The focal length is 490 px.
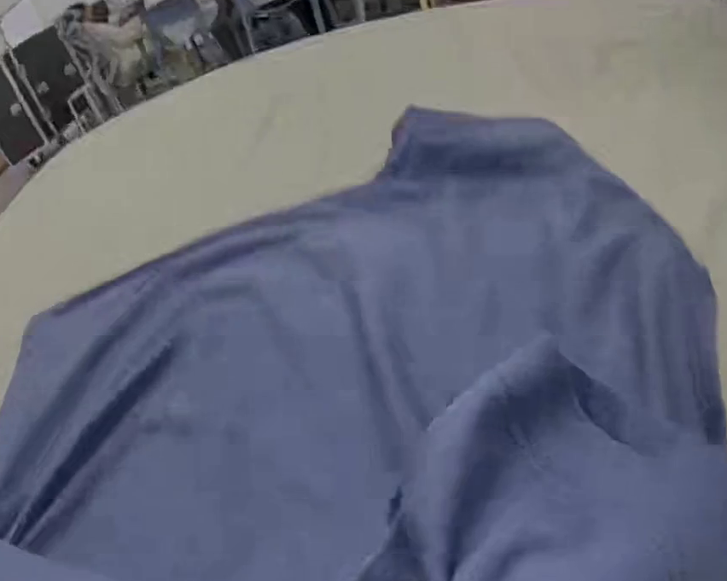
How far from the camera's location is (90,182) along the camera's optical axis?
95.7cm

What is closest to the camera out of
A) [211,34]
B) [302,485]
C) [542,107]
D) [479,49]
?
[302,485]

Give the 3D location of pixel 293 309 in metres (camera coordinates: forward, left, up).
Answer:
(0.385, 0.056, -0.014)

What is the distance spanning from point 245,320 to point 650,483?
1.053ft

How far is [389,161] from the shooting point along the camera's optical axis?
1.497 feet

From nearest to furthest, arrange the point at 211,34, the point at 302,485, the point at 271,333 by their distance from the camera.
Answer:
the point at 302,485
the point at 271,333
the point at 211,34

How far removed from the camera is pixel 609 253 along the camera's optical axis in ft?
1.025

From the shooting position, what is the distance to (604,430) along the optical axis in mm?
217

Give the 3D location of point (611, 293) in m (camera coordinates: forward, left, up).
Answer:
(0.290, -0.160, 0.003)

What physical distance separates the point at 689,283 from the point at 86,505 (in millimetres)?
464

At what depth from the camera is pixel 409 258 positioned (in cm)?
37.6

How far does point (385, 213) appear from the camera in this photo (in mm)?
432

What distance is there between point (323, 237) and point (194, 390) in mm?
173

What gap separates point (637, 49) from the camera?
624 mm

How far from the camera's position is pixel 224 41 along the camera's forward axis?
3497 mm

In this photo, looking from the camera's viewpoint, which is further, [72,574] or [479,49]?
[479,49]

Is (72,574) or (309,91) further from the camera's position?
(309,91)

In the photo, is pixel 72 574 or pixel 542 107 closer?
pixel 72 574

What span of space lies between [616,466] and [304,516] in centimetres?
17.0

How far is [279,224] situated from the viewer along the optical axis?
0.493 meters

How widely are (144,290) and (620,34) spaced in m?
0.804

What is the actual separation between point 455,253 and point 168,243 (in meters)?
0.364

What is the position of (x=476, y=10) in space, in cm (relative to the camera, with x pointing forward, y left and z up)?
(100.5, -22.0, 65.6)
